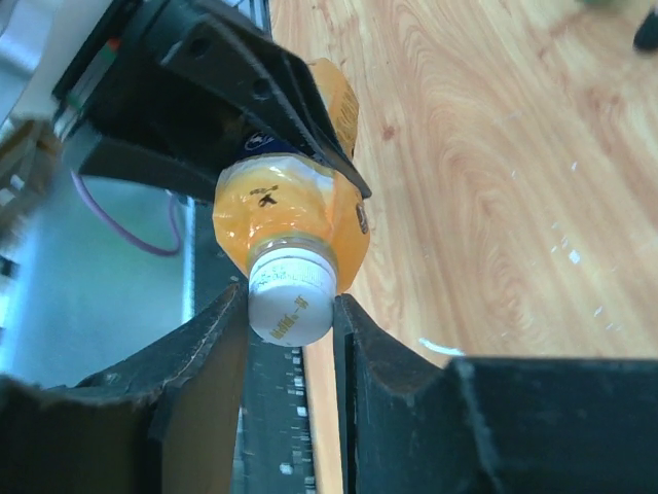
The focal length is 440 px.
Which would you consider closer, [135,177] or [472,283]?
[135,177]

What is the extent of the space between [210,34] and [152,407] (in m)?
0.121

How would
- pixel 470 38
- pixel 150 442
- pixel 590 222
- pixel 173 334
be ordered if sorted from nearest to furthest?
pixel 150 442 → pixel 173 334 → pixel 590 222 → pixel 470 38

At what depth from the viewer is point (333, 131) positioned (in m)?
0.228

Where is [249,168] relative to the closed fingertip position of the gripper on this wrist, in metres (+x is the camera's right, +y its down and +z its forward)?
(-0.019, -0.048, 0.026)

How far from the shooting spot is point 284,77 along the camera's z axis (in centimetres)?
20.3

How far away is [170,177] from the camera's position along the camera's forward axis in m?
0.182

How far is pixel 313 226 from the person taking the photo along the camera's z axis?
161mm

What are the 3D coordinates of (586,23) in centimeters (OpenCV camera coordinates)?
(20.9, -18.2, 36.4)

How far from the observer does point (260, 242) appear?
159 millimetres

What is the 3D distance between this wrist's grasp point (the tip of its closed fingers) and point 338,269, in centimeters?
2.7

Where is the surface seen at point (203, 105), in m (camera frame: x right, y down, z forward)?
(-0.050, -0.055, 0.170)

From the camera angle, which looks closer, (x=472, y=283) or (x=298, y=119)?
(x=298, y=119)

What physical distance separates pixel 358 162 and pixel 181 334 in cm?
34.4

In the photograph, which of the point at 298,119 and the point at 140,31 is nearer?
the point at 140,31

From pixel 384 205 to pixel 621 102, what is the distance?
188mm

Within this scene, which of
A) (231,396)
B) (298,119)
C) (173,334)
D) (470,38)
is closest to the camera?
(173,334)

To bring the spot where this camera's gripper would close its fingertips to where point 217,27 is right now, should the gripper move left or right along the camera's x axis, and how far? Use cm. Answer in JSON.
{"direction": "left", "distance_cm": 2.3}

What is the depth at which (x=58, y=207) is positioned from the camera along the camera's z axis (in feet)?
2.282

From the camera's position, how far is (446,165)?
374 millimetres

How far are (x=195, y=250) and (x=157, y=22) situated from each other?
0.364 m

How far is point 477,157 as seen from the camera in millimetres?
362

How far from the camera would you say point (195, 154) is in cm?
18.3

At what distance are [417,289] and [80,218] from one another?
54.1cm

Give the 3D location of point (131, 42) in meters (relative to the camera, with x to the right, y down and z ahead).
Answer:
(-0.065, -0.067, 0.140)

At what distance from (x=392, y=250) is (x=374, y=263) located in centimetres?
1.8

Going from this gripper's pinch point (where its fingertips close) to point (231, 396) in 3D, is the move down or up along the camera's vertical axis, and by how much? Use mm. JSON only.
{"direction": "down", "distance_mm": 24}
